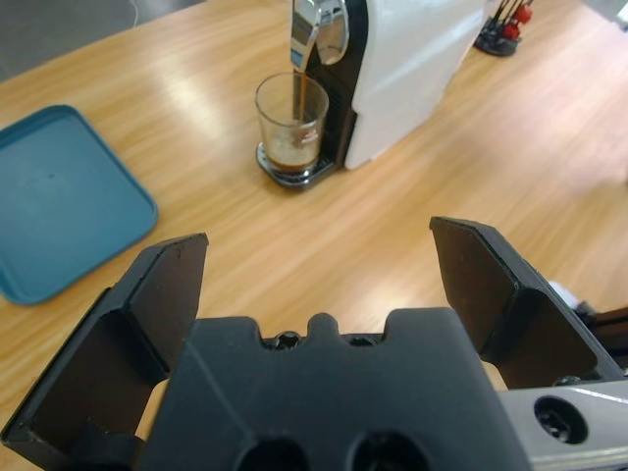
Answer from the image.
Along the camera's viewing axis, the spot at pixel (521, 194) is 0.42 m out.
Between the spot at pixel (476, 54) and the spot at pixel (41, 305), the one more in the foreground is the spot at pixel (41, 305).
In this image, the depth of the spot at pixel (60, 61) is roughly 0.41 m.
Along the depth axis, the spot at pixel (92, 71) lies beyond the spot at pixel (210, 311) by 0.10 m.
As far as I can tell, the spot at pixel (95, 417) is 0.06 m from the camera.
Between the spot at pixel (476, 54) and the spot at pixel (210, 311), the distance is 0.63 m.
